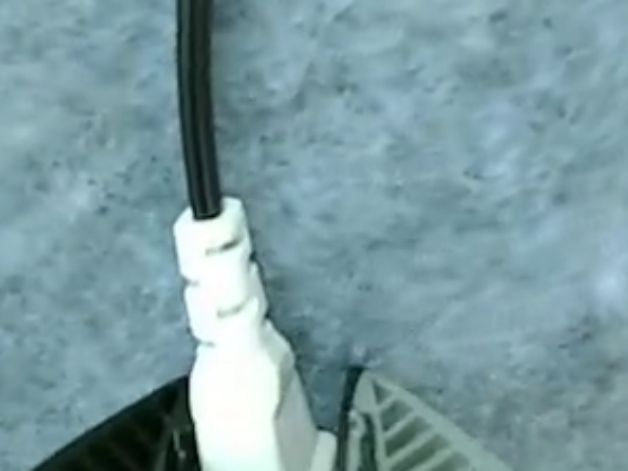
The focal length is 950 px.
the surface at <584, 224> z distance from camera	4 inches
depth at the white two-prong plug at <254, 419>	4 inches
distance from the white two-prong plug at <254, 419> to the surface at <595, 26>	2 inches
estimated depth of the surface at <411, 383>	5 inches
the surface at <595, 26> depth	4 inches
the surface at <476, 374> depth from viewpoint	5 inches
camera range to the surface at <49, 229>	4 inches
